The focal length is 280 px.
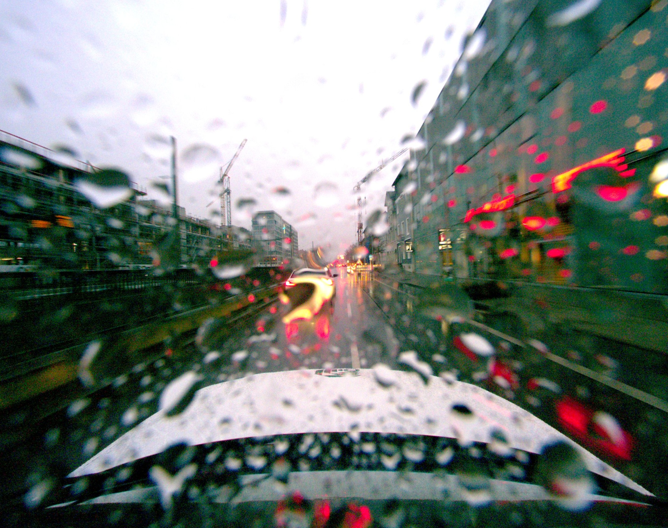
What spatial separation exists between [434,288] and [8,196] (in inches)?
2152

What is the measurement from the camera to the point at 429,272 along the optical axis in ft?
105

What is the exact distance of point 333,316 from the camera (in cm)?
965

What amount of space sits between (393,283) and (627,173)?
44.0 metres

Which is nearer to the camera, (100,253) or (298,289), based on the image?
(298,289)

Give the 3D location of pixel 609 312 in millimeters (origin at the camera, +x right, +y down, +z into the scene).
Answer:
(7327, 1267, 7361)

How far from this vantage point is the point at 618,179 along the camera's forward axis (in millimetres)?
9790

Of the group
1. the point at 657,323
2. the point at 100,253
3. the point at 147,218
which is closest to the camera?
the point at 657,323

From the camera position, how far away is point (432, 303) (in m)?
10.5

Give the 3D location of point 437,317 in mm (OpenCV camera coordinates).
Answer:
(2924, 1499, 7864)

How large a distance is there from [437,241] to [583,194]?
58.7 ft

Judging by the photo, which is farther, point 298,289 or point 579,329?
point 298,289

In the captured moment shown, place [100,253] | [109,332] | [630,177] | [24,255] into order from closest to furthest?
[109,332] < [630,177] < [24,255] < [100,253]

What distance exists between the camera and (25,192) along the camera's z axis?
133ft

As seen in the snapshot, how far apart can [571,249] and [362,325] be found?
29196 millimetres

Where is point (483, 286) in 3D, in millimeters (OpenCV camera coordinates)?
(6379, 943, 11870)

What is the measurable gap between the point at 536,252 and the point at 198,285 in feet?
51.6

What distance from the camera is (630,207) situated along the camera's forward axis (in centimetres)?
953

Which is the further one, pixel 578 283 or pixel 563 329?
pixel 578 283

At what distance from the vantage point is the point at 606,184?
1030cm

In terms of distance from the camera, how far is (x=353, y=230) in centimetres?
3961

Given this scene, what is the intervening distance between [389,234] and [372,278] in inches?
548

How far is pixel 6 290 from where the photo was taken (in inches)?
113
